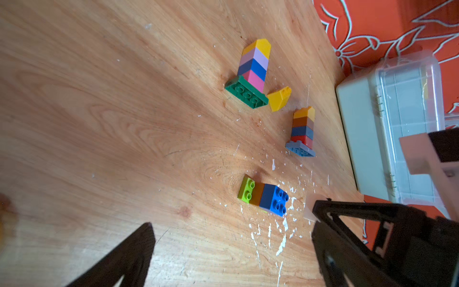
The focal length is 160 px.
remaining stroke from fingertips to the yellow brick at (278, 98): 0.221 metres
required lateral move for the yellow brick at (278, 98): right
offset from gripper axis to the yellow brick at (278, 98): right by 0.082 metres, up by 0.020 metres
